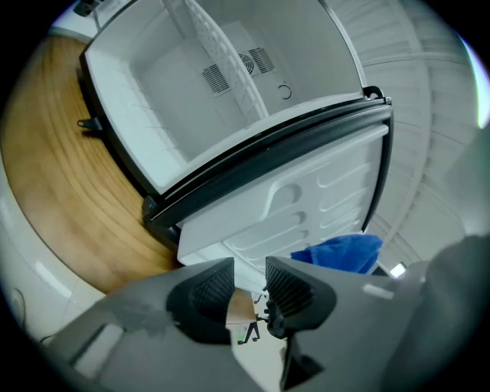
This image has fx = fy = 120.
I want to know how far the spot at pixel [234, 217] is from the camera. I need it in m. Estimated at 0.118 metres.
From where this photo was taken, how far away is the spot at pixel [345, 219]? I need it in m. Somewhere near 0.236 metres.
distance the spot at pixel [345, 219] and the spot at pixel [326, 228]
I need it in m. Just about 0.060 metres.
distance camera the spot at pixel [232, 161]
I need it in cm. Estimated at 12.1 centimetres.
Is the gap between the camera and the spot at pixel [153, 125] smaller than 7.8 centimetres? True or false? False
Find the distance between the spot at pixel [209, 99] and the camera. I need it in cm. It's 26.0 centimetres away.
